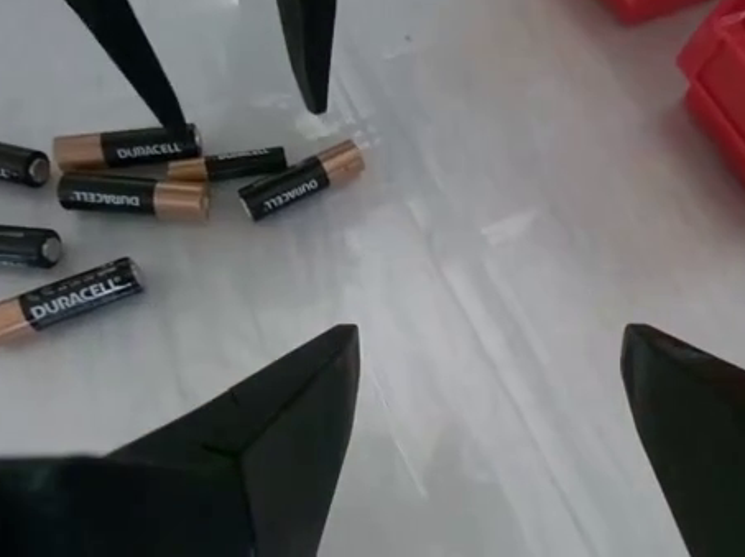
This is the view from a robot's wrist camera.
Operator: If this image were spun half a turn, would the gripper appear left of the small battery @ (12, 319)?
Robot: yes
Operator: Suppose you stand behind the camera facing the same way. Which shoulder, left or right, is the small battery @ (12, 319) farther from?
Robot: right
